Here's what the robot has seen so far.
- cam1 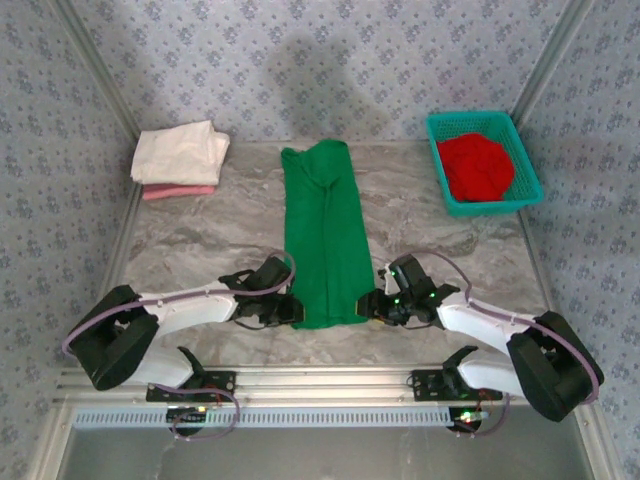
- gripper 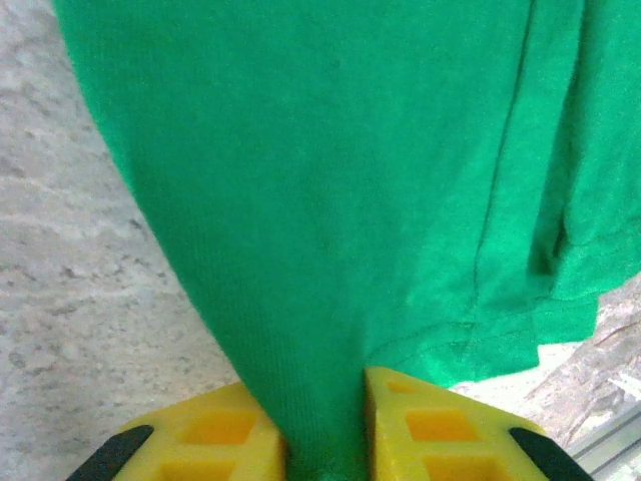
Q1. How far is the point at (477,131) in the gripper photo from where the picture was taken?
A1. 0.096 m

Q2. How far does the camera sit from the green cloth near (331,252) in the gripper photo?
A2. 0.086 m

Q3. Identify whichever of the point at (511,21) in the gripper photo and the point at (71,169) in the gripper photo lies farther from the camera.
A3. The point at (511,21) in the gripper photo

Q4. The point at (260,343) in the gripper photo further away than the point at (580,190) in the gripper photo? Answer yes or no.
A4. No

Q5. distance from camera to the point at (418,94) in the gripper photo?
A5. 0.085 m

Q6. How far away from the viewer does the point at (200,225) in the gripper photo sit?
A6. 0.069 m

